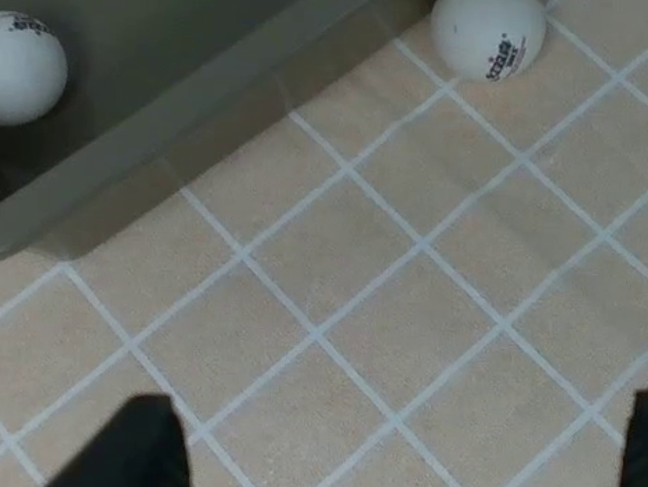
Weighing pixel <137, 82> against pixel <446, 448> for camera distance, the nearer is pixel <446, 448>.
The marked ball at <489, 24> appears at a camera distance of 41.5 centimetres.
The distance between the camera and pixel <377, 251> comes out to 42.5 centimetres.
The depth of pixel <417, 2> is 43.3 centimetres.
Relative to the camera, pixel <254, 179> sits at a depth of 44.1 centimetres.
The z-distance from the camera to pixel <482, 472> is 39.2 centimetres.
The range from the camera to pixel <499, 446> is 39.5 centimetres.
